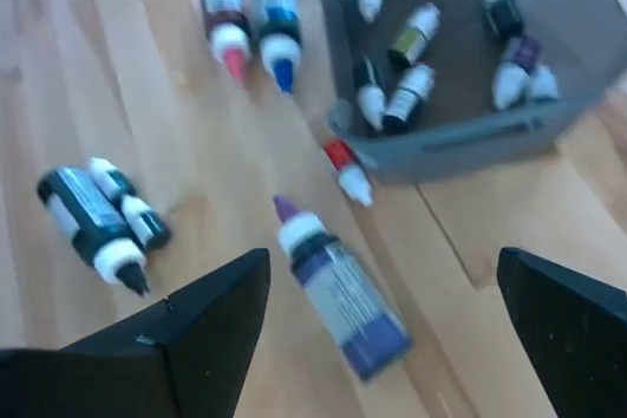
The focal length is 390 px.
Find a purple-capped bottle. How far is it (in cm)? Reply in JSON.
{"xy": [365, 327], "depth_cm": 19.6}
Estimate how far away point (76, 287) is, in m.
0.278
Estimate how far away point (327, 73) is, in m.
0.288
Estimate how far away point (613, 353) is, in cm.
7.0
